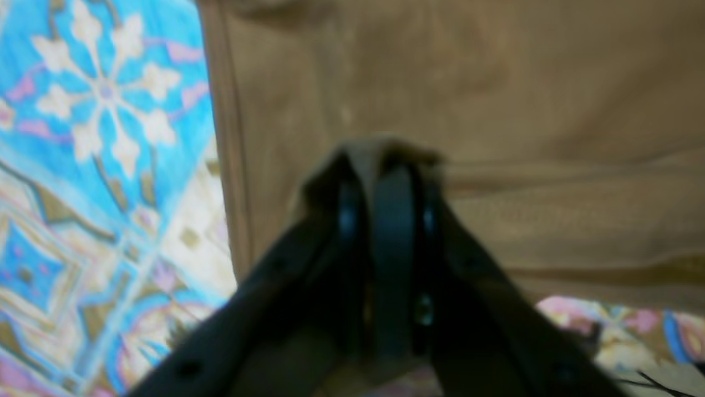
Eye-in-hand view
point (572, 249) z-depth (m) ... 0.15
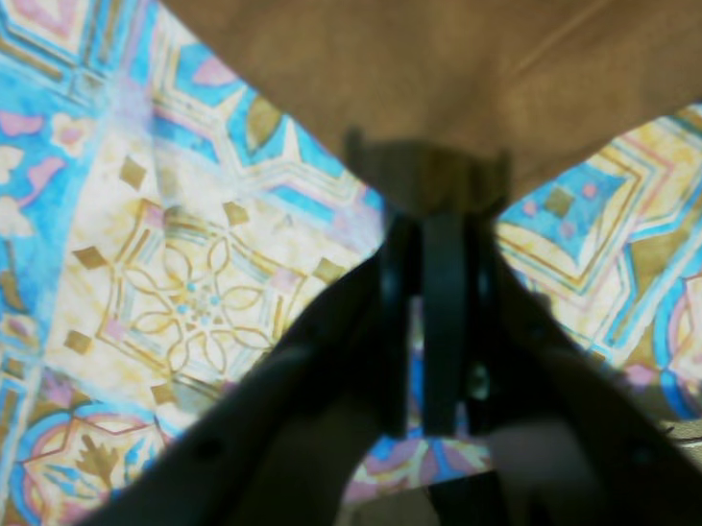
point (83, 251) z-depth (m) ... 0.19
